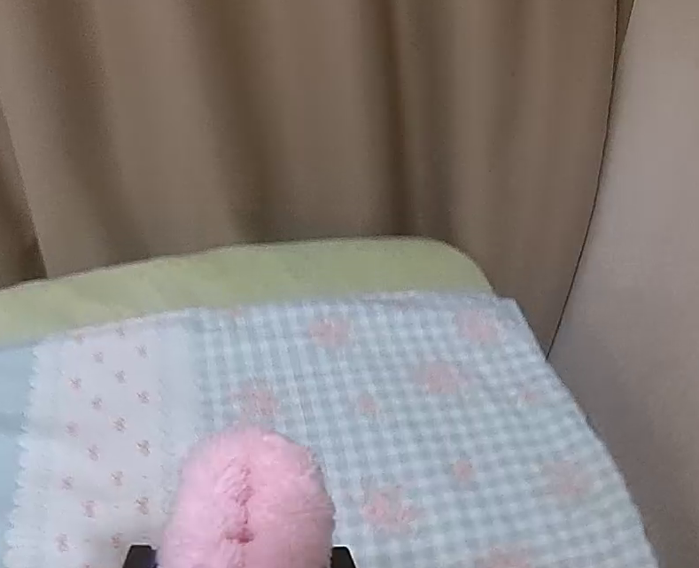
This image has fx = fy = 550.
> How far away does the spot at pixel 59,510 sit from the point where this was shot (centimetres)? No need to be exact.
37 centimetres
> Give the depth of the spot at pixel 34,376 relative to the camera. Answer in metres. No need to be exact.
0.49 metres
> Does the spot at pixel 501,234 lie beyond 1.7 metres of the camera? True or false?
false
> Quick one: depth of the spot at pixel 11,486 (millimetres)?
386 millimetres
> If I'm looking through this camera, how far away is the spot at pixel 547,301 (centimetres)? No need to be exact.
81 centimetres
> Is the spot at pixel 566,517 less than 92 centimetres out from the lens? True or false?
true
